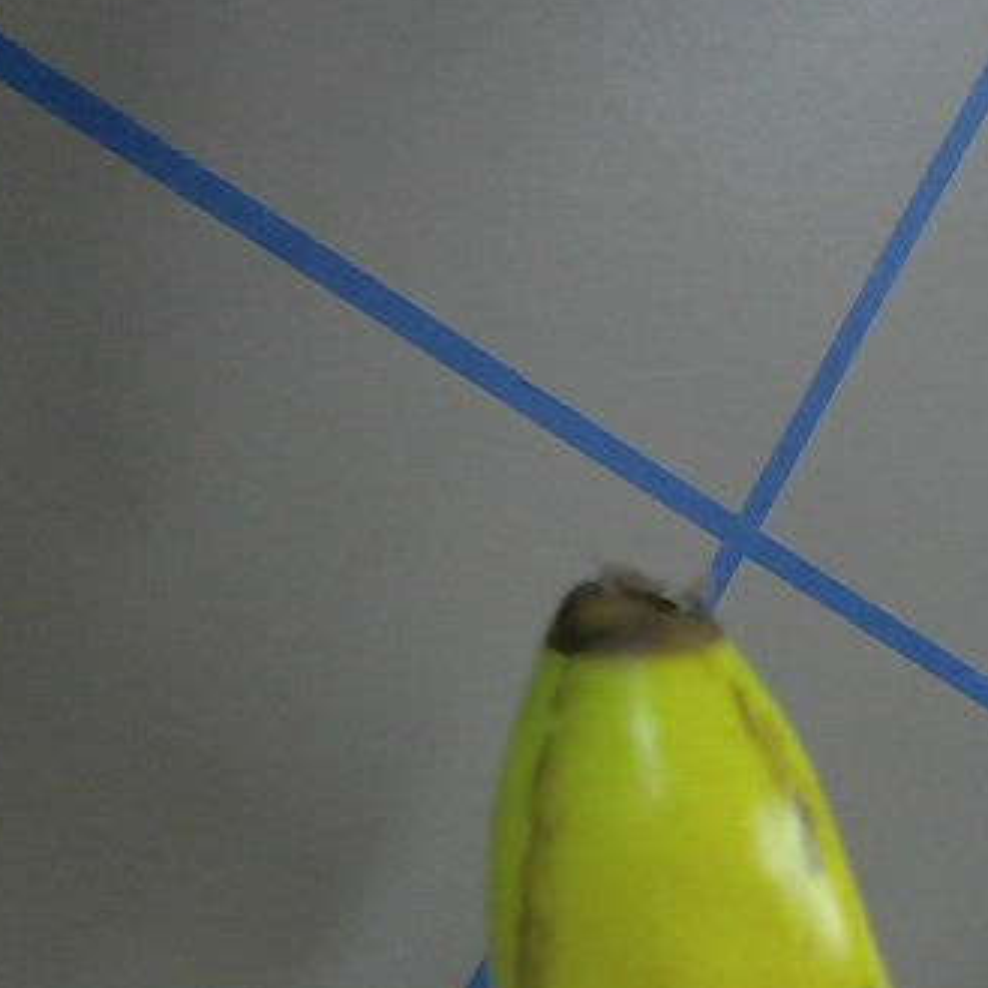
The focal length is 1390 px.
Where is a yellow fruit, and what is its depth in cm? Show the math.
Position in the image: (692, 986)
Edge pixels: (494, 864), (848, 864)
Size in pixels = 848 − 494 = 354 px
Physical size ≈ 3.2 cm
Distance from the camera = focal length × physical size ÷ size in pixels = 1390 × 3.2 ÷ 354 = 12.6 cm
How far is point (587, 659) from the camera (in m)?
0.12
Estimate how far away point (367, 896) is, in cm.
42.9
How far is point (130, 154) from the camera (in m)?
0.37
